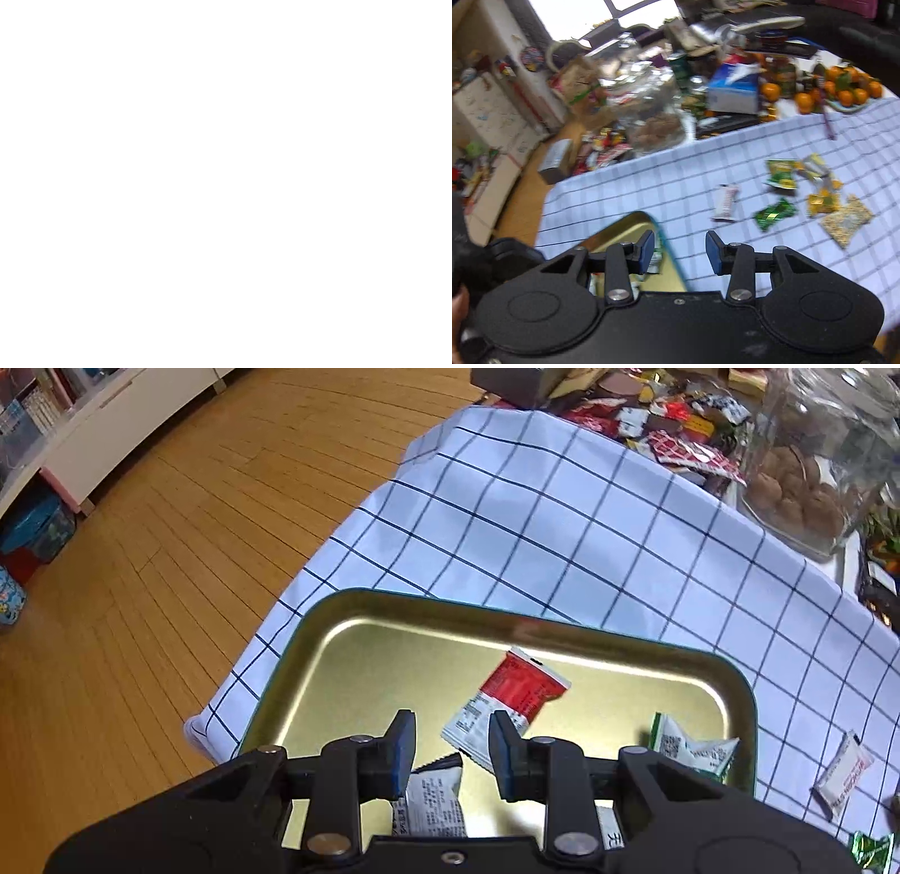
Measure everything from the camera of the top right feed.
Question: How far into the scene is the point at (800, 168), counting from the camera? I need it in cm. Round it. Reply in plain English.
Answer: The image puts the point at (800, 168) at a depth of 28 cm.

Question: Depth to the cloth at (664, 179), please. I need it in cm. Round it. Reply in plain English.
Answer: Measured from the camera, the cloth at (664, 179) is 38 cm away.

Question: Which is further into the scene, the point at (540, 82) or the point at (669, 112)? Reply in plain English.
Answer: As for the point at (540, 82) and the point at (669, 112), the farther away is the point at (540, 82).

